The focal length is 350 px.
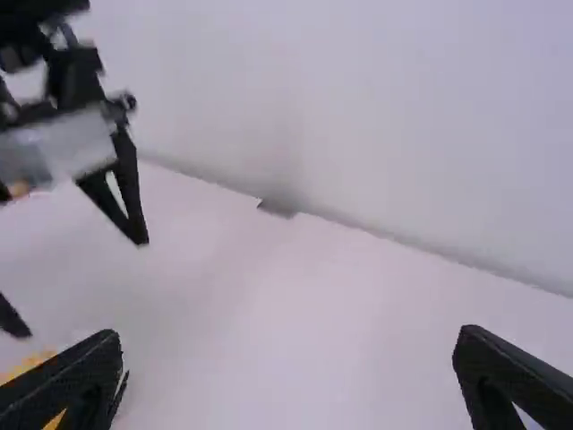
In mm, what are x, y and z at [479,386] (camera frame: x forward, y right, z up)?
(84, 46, -40)

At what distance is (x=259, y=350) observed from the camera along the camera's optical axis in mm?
362

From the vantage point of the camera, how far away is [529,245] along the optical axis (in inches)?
18.72

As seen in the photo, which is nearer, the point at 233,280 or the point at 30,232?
the point at 233,280

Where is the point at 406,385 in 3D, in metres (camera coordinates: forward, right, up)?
(0.343, 0.116, -0.164)

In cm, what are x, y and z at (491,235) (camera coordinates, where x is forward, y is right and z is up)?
(49.0, 28.6, -2.2)

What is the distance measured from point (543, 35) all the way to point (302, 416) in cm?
44.6

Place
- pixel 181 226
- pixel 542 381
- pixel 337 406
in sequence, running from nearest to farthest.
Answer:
pixel 542 381 → pixel 337 406 → pixel 181 226

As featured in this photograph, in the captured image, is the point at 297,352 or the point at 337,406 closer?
the point at 337,406

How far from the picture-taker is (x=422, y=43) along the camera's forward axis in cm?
40.9

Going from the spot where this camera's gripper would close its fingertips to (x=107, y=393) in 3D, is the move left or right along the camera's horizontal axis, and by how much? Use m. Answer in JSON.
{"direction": "left", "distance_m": 0.046}

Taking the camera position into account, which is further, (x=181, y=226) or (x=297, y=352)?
(x=181, y=226)

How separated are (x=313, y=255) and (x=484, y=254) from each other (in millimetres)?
252

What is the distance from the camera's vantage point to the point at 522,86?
0.39m

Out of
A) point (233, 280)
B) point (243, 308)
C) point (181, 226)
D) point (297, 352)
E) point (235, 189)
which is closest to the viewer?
point (297, 352)

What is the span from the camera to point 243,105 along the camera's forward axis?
556 mm

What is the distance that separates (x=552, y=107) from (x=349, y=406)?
0.39m

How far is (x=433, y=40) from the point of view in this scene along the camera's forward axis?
1.320 ft

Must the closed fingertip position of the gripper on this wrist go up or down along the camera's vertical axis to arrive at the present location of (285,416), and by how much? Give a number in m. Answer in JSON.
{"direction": "down", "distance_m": 0.140}

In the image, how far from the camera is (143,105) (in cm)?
64.4

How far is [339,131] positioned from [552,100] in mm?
251

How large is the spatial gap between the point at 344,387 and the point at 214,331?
0.14 meters

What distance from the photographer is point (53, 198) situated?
554mm

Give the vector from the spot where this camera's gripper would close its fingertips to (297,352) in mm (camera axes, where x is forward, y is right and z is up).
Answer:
(270, 10, -104)

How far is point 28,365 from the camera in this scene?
0.29 meters

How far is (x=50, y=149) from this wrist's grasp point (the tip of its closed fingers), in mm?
145

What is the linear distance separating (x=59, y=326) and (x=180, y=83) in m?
0.41
